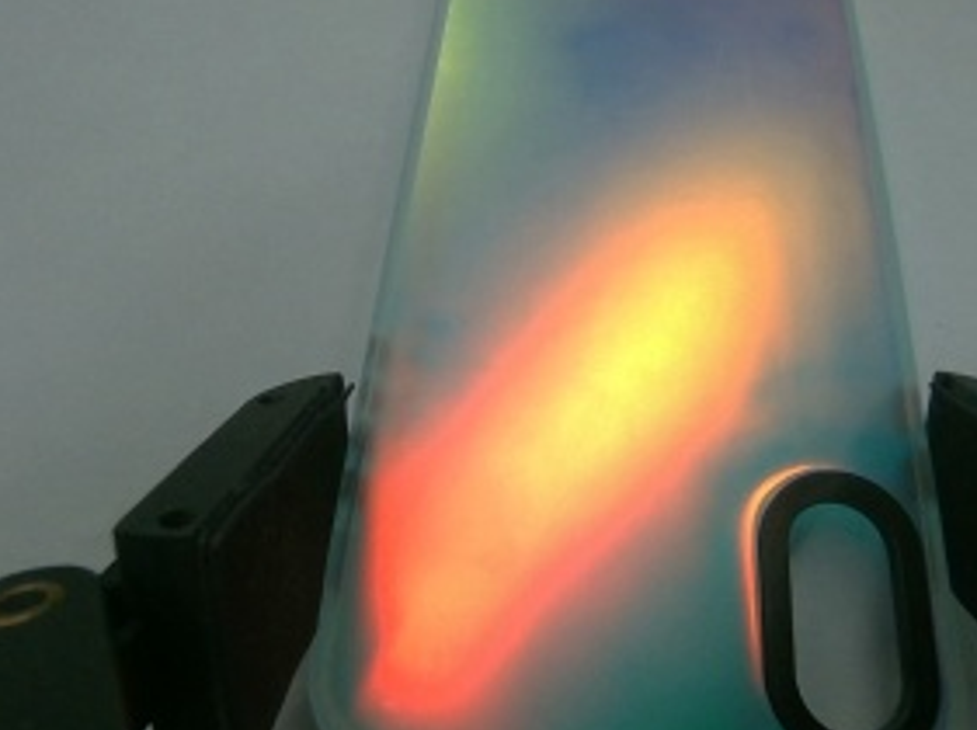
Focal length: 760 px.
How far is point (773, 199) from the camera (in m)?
0.109
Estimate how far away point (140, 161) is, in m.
0.129
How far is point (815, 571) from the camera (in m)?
0.090
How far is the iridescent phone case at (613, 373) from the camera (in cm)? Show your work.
True span ≈ 7.0 cm
Endpoints: (366, 373), (909, 373)
Apparent span = 909 − 366 = 543 px
Distance = focal length × true span / apparent span = 760 × 7.0 / 543 = 9.8 cm
